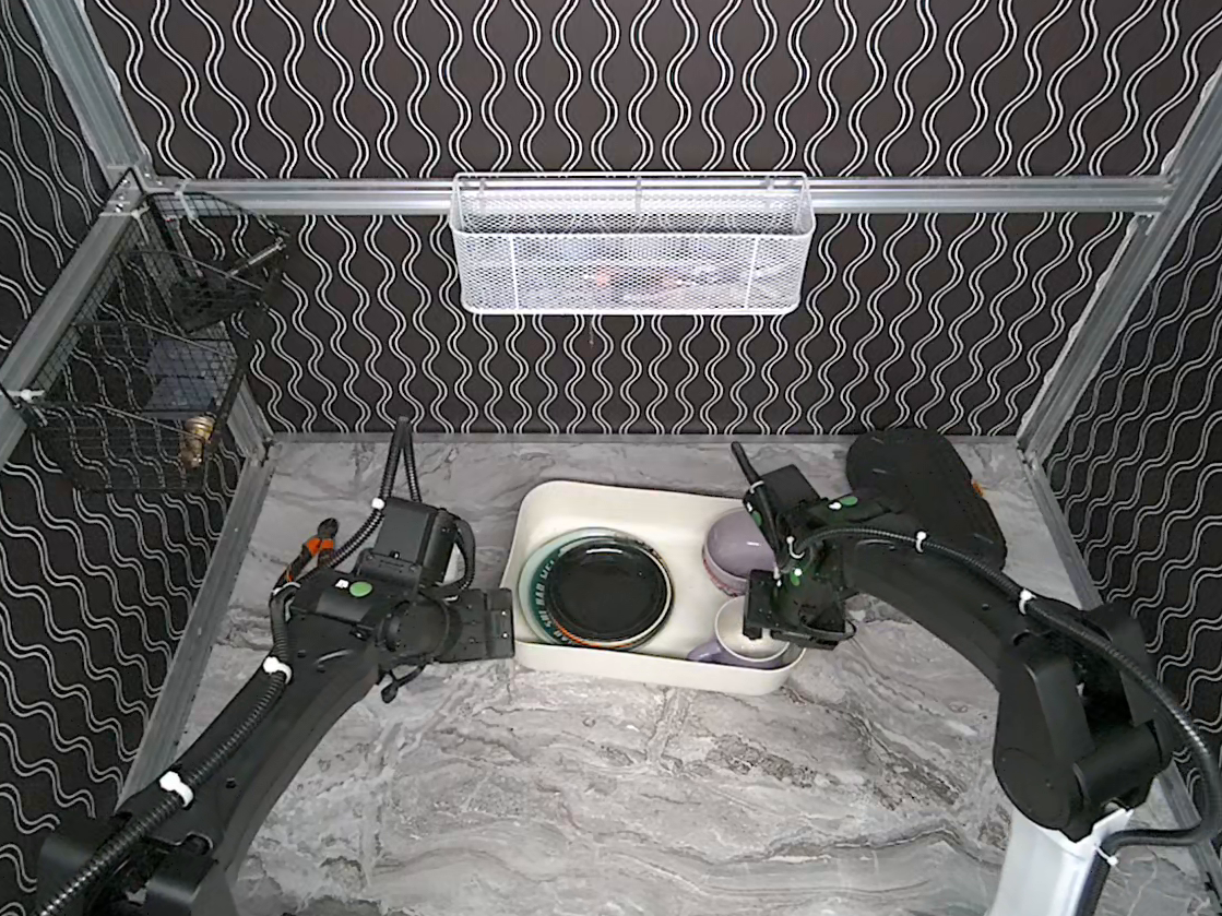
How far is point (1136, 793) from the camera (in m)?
0.538
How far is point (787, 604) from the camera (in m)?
0.803
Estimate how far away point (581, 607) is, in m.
0.983
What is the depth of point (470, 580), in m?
0.739
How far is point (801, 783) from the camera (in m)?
0.901
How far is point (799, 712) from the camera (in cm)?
95.2
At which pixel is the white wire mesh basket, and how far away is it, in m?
(732, 252), 0.963 m
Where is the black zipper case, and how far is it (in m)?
(938, 471), 1.110 m
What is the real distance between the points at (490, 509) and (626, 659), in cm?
32.6
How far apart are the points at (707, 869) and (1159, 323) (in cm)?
84.3
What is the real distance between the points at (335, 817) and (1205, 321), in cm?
110.2
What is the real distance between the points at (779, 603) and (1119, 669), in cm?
33.9
